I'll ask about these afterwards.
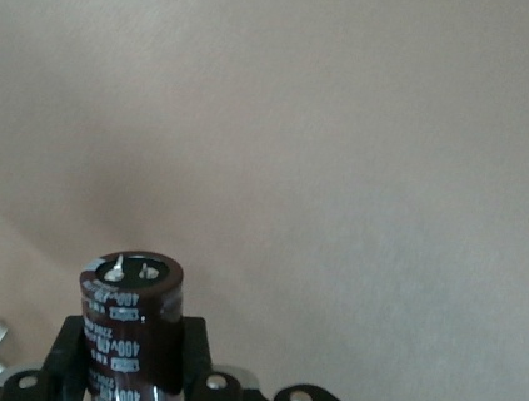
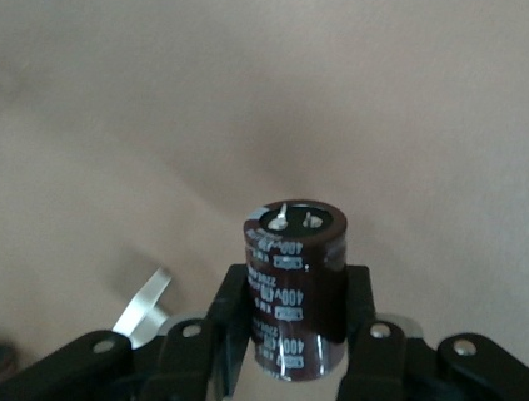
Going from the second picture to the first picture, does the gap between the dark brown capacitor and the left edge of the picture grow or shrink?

shrink

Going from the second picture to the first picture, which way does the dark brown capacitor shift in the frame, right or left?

left

